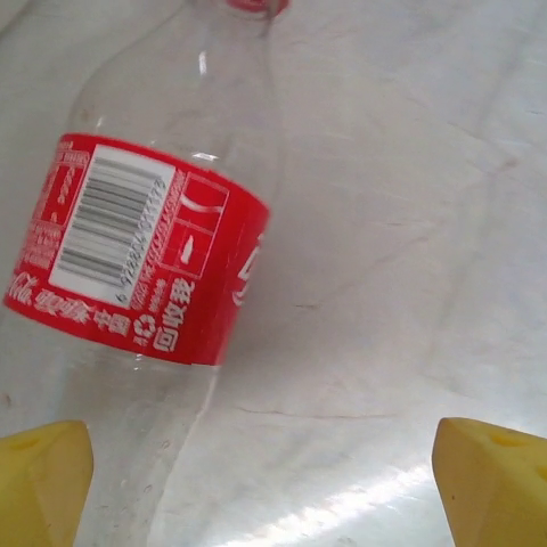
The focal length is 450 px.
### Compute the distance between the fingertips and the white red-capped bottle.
Approximately 46 millimeters

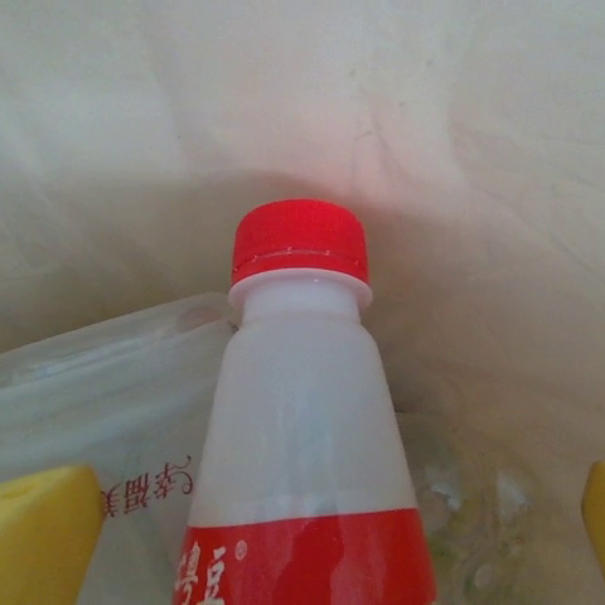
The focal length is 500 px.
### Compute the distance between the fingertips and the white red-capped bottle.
Approximately 20 millimeters

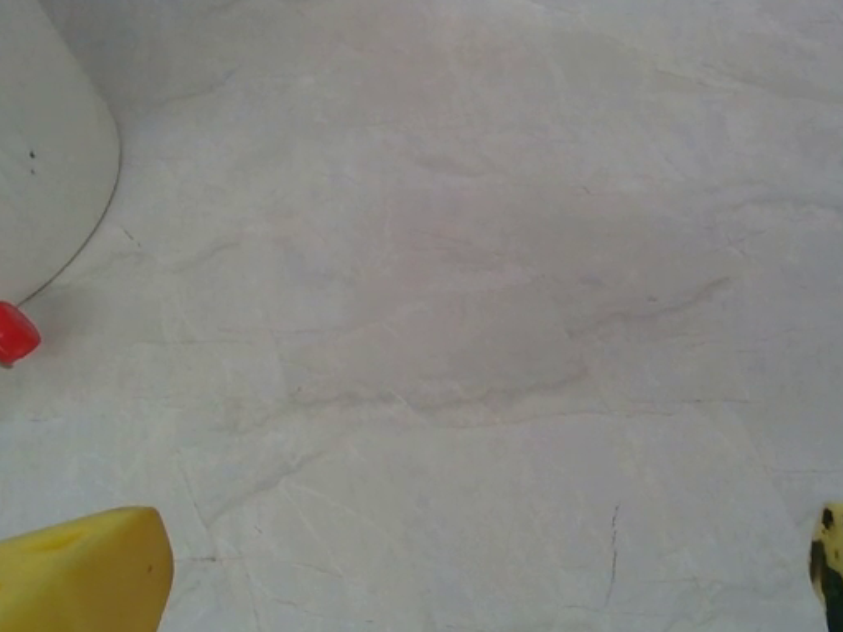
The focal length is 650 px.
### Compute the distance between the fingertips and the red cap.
Approximately 321 millimeters

